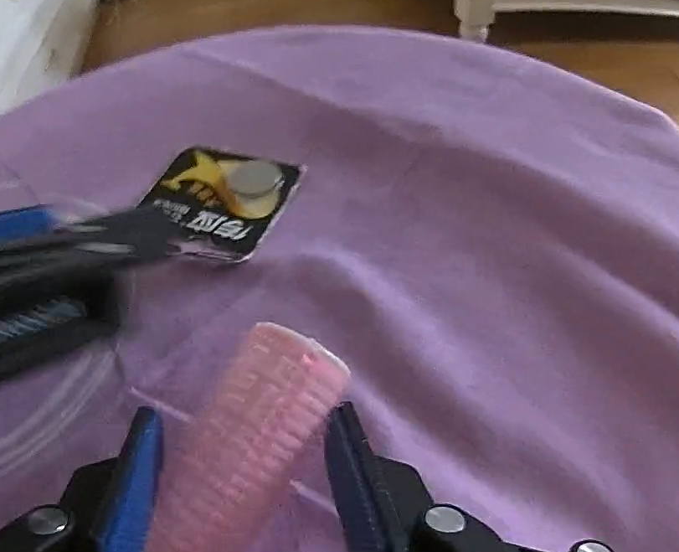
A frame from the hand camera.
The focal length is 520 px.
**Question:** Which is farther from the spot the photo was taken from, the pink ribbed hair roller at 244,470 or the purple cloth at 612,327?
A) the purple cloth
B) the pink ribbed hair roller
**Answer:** A) the purple cloth

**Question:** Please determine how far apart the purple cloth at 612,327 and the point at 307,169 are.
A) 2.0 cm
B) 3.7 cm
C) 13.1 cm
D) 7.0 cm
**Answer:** C) 13.1 cm

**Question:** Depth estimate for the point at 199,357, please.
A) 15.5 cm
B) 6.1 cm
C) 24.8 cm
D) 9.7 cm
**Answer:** A) 15.5 cm

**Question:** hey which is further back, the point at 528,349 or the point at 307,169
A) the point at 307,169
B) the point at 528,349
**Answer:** A) the point at 307,169

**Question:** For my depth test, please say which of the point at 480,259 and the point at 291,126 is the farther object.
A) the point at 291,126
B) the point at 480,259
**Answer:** A) the point at 291,126

